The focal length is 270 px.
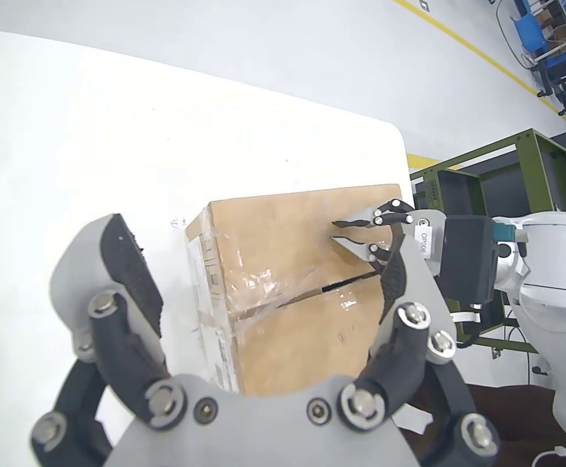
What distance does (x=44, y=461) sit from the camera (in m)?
0.054

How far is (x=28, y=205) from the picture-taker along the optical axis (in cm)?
31.3

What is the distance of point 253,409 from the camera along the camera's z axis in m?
0.059

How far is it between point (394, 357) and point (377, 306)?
31.4 centimetres

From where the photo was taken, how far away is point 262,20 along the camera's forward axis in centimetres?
135.2

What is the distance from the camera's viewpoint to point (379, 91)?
1.765 m

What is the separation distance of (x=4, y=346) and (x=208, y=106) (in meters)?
0.458

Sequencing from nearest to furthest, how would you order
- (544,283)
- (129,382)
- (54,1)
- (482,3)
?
(129,382), (544,283), (54,1), (482,3)

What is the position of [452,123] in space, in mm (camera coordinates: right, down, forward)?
(1397, -908, 2194)

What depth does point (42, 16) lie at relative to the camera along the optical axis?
0.829 metres

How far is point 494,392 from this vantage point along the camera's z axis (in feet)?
2.687

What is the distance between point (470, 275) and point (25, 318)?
1.564ft

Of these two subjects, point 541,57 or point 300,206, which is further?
point 541,57

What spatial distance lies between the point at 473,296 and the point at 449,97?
268.6 centimetres

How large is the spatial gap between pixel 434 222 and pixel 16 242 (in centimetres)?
50.6

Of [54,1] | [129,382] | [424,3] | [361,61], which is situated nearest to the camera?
[129,382]

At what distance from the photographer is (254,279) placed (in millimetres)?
281

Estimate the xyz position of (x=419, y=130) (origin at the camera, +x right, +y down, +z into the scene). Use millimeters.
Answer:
(981, -740, 1922)

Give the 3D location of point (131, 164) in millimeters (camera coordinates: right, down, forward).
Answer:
(-232, -105, 384)

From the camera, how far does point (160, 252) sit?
15.33 inches

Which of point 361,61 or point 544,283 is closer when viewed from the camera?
point 544,283

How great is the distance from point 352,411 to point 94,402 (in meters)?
0.073
